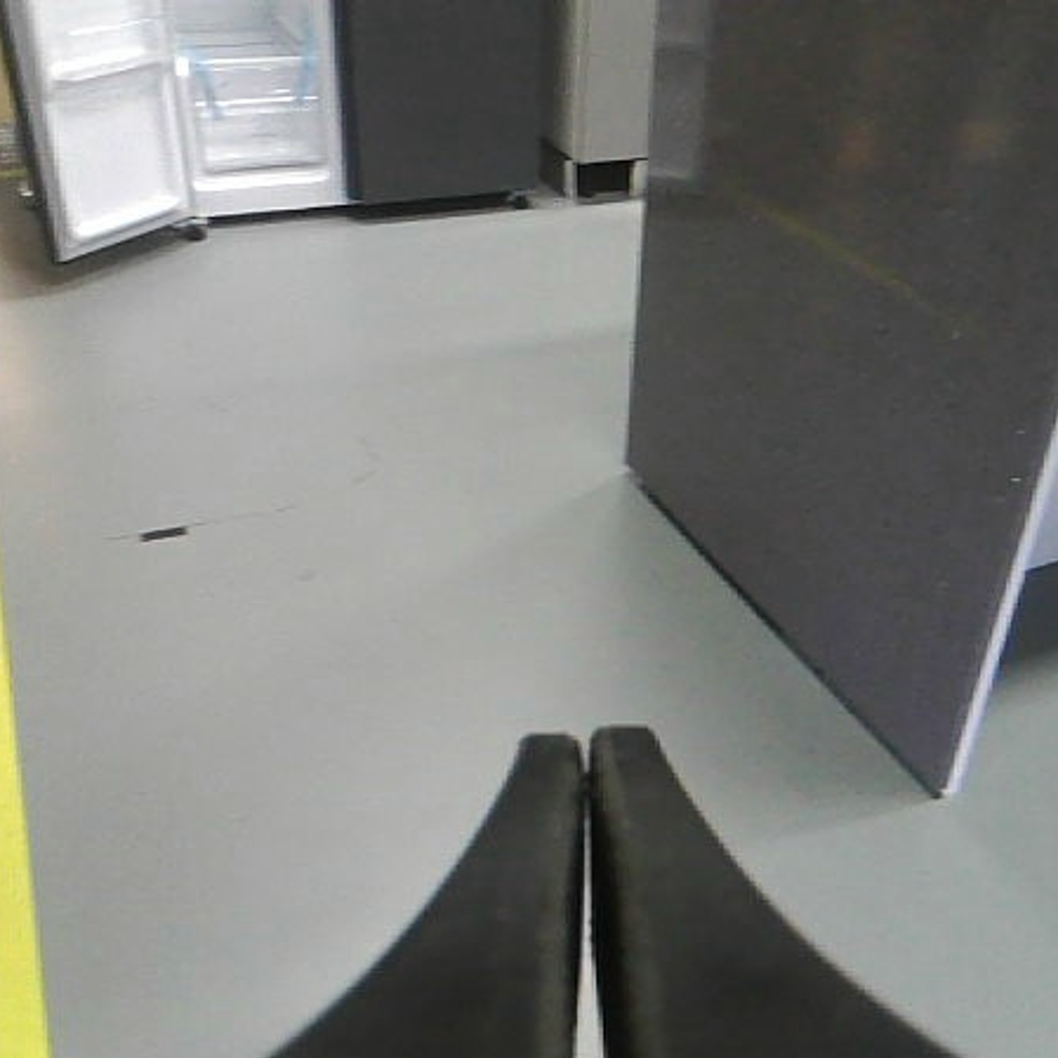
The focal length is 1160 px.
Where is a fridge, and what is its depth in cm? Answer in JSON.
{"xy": [260, 95], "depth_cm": 267.9}
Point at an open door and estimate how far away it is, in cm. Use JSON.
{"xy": [95, 128], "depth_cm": 233.9}
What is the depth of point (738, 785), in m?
1.327
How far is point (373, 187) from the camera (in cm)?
278.7
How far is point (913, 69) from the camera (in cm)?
114.2
